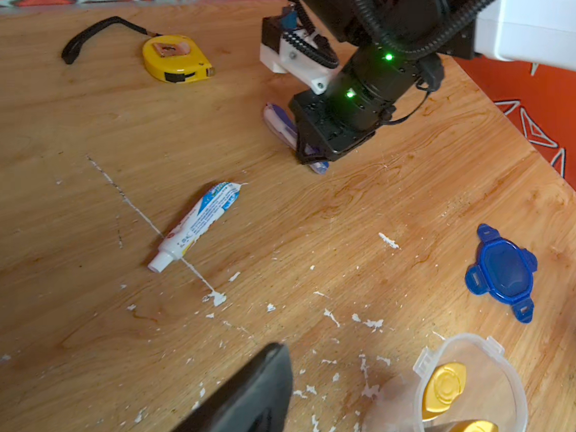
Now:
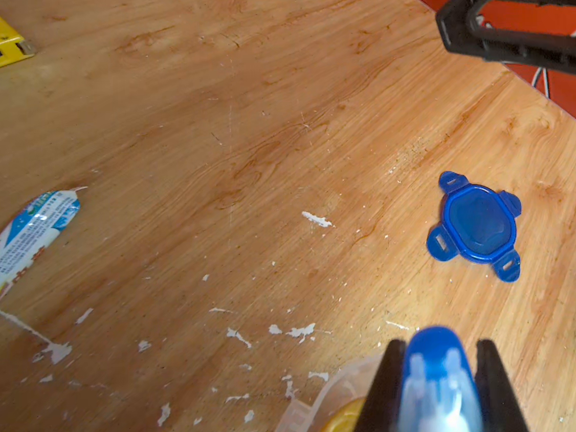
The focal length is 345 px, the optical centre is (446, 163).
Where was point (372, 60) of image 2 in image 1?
[434, 123]
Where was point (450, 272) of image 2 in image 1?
[481, 304]
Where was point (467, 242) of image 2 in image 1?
[495, 283]
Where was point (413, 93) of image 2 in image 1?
[463, 156]
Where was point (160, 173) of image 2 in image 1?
[286, 182]
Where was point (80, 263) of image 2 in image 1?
[233, 238]
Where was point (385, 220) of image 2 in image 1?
[437, 253]
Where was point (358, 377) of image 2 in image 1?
[410, 368]
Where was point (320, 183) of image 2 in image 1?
[392, 213]
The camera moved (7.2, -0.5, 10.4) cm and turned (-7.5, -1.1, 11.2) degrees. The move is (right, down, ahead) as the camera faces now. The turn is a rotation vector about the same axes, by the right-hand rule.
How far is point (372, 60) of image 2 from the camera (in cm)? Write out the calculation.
Match in image 1: (434, 123)
Lens distortion: small, but non-square pixels can throw off triangulation
Depth ≈ 46.3 cm
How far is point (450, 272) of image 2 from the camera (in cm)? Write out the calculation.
Match in image 1: (481, 304)
Lens distortion: small, but non-square pixels can throw off triangulation
Depth ≈ 33.9 cm
